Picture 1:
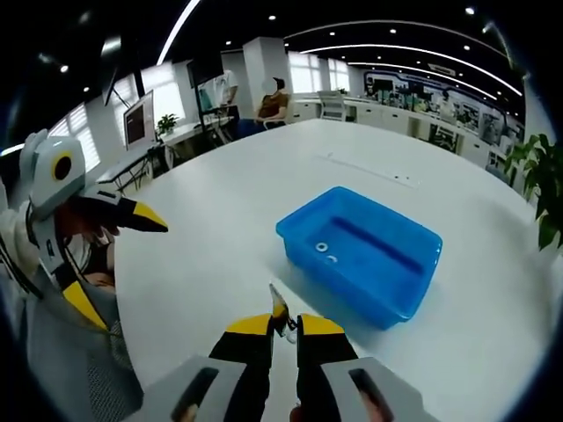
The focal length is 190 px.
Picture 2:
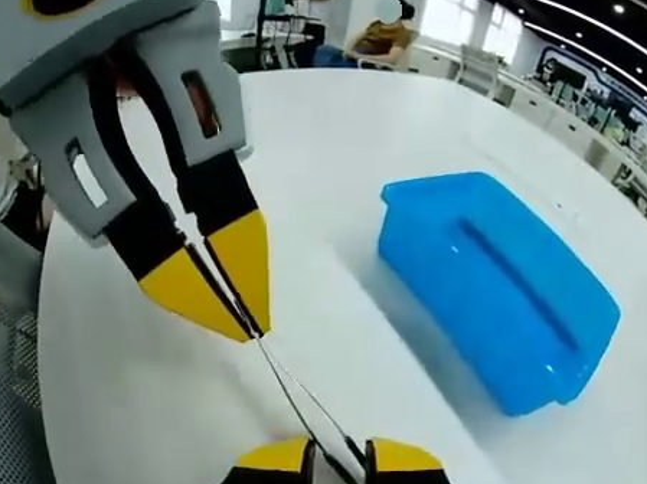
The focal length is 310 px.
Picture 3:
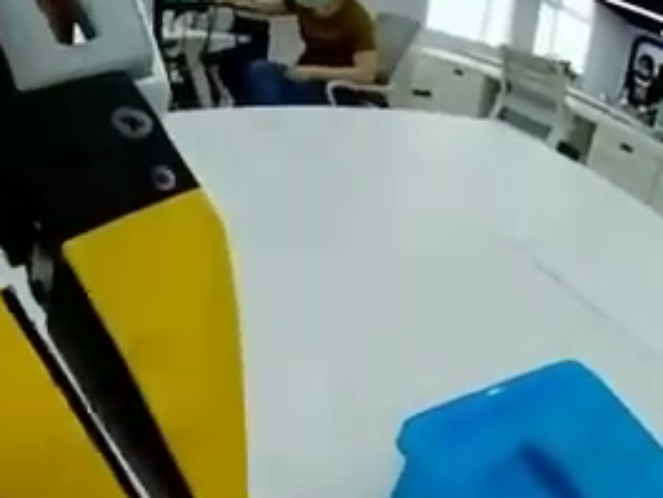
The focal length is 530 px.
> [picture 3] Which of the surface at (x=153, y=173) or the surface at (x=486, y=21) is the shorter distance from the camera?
The surface at (x=153, y=173)
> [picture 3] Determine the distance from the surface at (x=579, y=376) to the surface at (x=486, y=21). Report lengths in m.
5.317 m
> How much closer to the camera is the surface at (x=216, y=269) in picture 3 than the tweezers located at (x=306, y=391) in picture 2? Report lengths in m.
0.074 m
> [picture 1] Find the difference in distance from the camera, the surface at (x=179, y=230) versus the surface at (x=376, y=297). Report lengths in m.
0.174 m
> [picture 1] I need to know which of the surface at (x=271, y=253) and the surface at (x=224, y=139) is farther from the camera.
The surface at (x=224, y=139)
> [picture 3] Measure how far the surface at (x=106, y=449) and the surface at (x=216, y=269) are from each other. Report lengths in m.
0.027 m
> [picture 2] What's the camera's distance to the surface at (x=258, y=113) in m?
0.417 m
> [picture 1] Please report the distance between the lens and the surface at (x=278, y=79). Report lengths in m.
1.740 m
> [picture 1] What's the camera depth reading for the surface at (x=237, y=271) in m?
0.229 m
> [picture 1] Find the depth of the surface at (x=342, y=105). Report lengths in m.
2.109 m
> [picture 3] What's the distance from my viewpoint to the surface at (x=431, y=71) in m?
3.062 m
